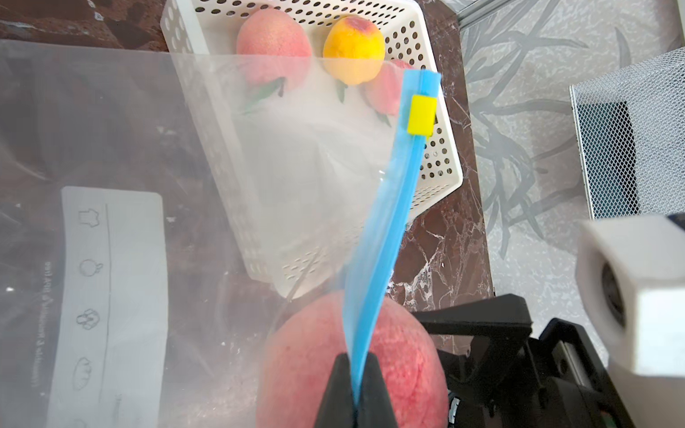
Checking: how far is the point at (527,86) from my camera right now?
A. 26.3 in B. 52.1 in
A

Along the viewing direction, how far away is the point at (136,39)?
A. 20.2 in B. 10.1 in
B

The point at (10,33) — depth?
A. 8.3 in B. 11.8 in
A

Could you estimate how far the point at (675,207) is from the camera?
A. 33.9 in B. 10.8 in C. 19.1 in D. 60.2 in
C

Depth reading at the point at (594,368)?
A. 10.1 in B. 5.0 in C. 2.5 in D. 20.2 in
B

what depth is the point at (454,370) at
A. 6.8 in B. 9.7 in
A

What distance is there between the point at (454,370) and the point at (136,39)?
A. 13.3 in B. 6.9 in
A

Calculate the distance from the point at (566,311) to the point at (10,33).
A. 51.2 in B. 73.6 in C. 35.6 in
C

